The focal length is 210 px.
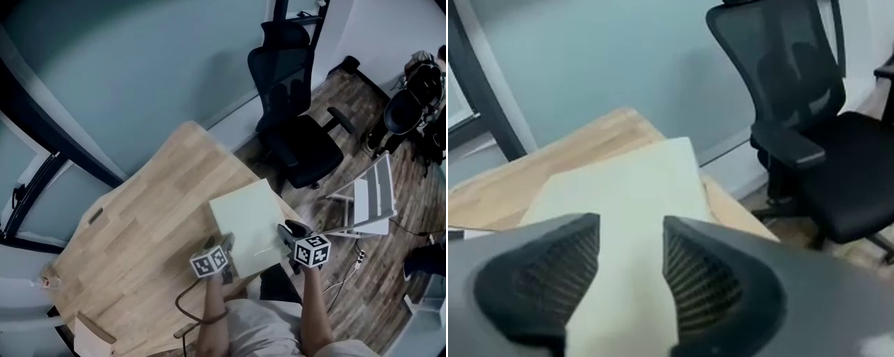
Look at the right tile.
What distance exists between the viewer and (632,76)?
961mm

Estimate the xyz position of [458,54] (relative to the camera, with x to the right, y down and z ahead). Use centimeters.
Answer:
(-91.6, -46.8, 50.0)

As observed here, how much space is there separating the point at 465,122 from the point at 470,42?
0.404 meters

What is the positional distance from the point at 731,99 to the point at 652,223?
125.3 centimetres

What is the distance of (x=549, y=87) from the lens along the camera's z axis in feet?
2.729

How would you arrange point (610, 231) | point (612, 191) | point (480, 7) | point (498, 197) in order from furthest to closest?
point (480, 7) → point (498, 197) → point (612, 191) → point (610, 231)

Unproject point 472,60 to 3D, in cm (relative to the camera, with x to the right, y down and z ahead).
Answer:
(-88.6, -46.9, 56.3)

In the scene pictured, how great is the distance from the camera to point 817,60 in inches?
27.23

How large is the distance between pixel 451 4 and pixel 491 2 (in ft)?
0.648

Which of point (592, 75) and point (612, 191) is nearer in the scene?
point (612, 191)

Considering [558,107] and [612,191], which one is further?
[558,107]

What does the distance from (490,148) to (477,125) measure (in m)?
0.161

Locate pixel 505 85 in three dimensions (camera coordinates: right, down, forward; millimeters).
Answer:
(-801, -408, 737)

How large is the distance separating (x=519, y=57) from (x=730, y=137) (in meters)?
1.352

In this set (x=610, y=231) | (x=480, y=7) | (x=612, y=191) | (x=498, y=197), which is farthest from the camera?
(x=480, y=7)

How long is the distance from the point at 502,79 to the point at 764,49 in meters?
1.188

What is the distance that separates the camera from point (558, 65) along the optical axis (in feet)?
2.605

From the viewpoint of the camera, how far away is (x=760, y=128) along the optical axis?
0.555 meters

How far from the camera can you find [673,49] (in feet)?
3.160

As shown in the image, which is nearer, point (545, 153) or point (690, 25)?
point (545, 153)

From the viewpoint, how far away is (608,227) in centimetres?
21.8

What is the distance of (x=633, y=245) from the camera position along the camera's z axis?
7.70 inches

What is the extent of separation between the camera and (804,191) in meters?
0.578
